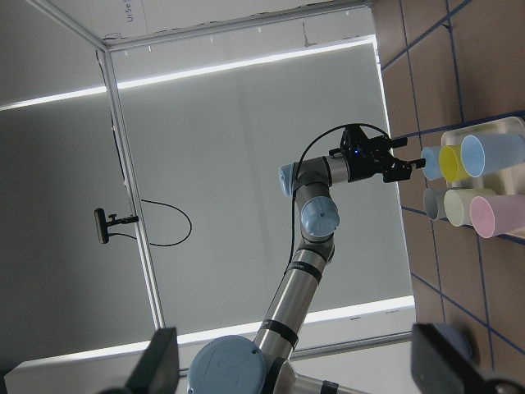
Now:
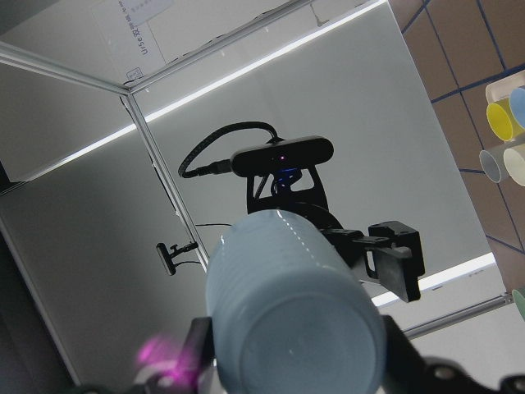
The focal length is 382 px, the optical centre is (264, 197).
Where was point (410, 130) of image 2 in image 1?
hidden
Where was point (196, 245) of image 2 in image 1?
[136, 220]
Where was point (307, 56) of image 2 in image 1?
[288, 70]
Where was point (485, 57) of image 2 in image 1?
[448, 106]
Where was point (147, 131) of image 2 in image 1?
[116, 97]
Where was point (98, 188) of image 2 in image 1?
[43, 142]
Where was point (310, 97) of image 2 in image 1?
[282, 110]
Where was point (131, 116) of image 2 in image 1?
[103, 76]
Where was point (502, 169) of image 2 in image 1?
[440, 209]
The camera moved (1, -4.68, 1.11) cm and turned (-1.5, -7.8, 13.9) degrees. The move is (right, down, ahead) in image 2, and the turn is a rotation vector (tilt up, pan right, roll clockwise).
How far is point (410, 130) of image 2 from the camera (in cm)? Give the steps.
Same point in image 1: hidden, so can't triangulate
Depth ≈ 225.9 cm
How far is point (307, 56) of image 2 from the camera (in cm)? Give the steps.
Same point in image 1: (288, 70)
Lens distortion: small
With the camera's turn undone = (288, 70) rotated by (1.5, 7.8, -13.9) degrees = (307, 49)
Shift in y = 49 - 56 = -7 px, too small to triangulate
Depth ≈ 225.5 cm
